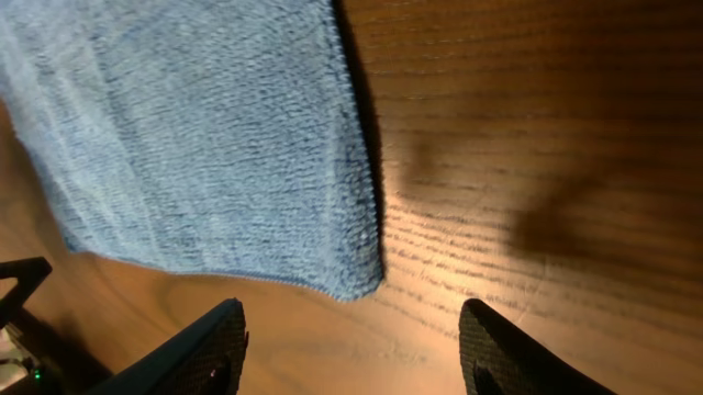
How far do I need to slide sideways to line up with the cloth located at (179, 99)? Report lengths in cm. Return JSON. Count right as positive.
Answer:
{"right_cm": -8}
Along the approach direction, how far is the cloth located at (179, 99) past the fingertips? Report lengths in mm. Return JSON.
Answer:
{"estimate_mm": 91}
